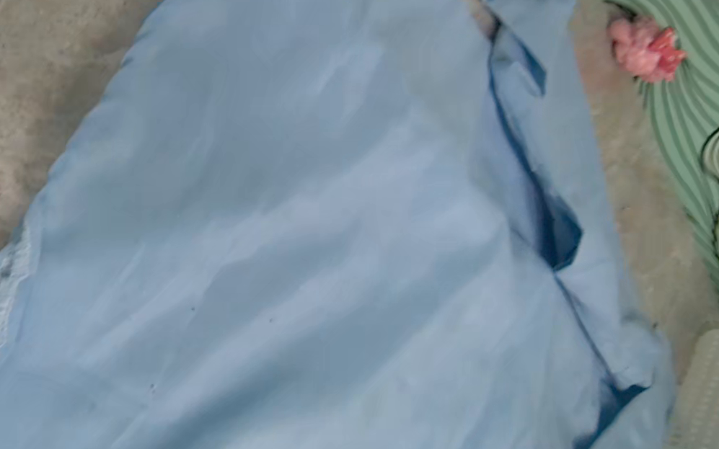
[request] So how far away from us is the point at column 607, row 272 in this picture, in cm?
[reply] 48.0 cm
[request] Looking at this photo, what's the depth of the point at column 446, row 322, in cm?
[reply] 38.6 cm
[request] Kindly provide the distance between the point at column 446, row 322 and the point at column 598, row 192. Use cm.
[reply] 22.4 cm
[request] How far is the point at column 598, row 192 from me, looking through this camera, in cm?
[reply] 52.0 cm
[request] What's the distance between the point at column 607, row 272 and the point at column 579, row 342, in cm?
[reply] 7.3 cm
